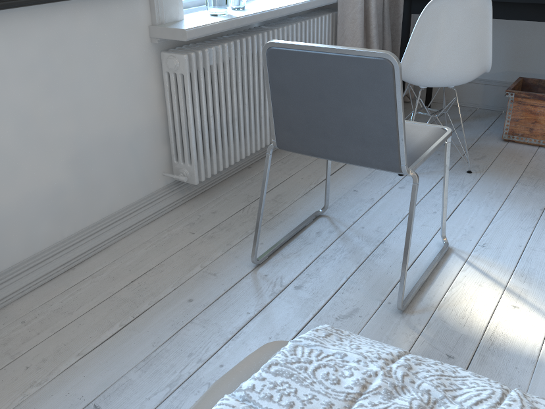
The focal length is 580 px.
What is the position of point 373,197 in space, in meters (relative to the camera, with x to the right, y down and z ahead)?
(0.45, -0.03, 2.59)

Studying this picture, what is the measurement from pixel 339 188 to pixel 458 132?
3.52 ft

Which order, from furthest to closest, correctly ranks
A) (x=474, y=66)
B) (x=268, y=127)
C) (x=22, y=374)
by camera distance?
(x=268, y=127), (x=474, y=66), (x=22, y=374)

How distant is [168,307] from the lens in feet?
6.13

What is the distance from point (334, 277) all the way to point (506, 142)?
1.70 metres

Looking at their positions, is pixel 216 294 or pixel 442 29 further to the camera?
pixel 442 29

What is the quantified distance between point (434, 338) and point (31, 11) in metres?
1.57

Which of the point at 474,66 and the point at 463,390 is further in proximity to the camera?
the point at 474,66

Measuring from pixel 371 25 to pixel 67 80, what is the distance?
1.87 metres

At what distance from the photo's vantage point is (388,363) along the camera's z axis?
2.49 feet

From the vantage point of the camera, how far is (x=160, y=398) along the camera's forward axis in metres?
1.50

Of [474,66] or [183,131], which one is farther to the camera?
[474,66]

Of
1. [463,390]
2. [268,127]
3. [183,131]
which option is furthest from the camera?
[268,127]

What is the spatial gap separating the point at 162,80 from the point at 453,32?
1235 millimetres

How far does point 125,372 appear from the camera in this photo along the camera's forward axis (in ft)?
5.25

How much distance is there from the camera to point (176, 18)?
234 cm

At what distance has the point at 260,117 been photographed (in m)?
2.81

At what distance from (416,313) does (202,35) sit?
1293 mm

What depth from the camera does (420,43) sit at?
254 cm

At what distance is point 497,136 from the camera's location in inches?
129

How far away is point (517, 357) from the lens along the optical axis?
1.62 metres

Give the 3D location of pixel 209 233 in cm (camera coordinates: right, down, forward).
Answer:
(-25, 12, 232)

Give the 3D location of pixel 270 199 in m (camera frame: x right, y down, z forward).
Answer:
(-0.01, -0.02, 2.60)
